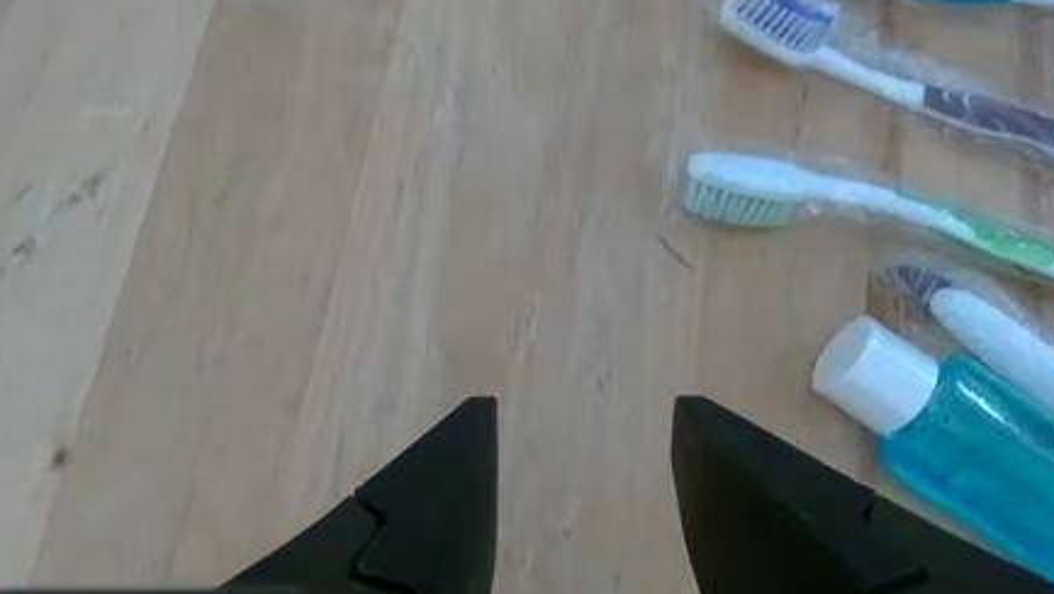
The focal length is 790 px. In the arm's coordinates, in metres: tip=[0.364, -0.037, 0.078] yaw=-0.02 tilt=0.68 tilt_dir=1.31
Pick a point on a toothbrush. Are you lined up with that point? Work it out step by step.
Toothbrush: pixel (777, 18)
Where the gripper would land if lowered straight down: (490, 468)
Offset right in the image: about 0.075 m
Offset up in the image: about 0.119 m
Image right, in the arm's axes = (cos(yaw), sin(yaw)) = (cos(-0.02), sin(-0.02)) = (1.000, -0.020)
Image up, in the arm's axes = (-sin(yaw), cos(yaw)) = (0.020, 1.000)
Move = offset right * image right + offset up * image up = 0.075 * (1.000, -0.020) + 0.119 * (0.020, 1.000) = (0.077, 0.117) m
Target = tip + move = (0.364, -0.037) + (0.077, 0.117) = (0.441, 0.080) m
Length of the move = sqrt(0.077^2 + 0.117^2) = 0.140 m
Lined up (within 0.02 m)? 0.140 >= 0.02, so no
